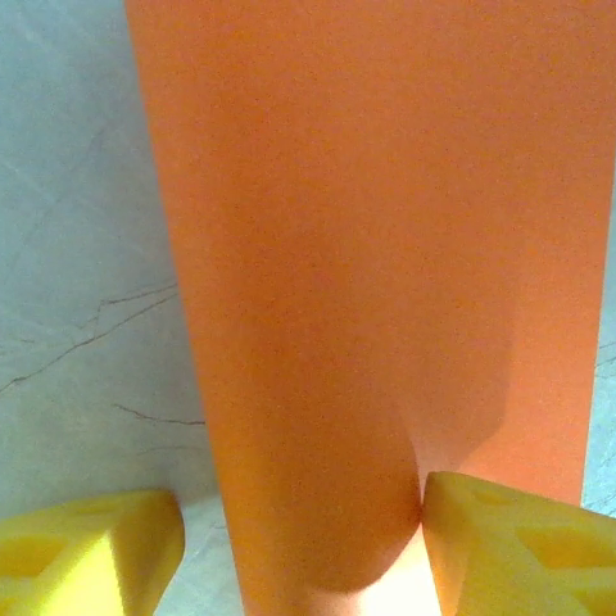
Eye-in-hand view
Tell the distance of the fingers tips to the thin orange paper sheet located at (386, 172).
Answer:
2.4 inches
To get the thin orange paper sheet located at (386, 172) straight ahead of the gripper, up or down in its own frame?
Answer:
up
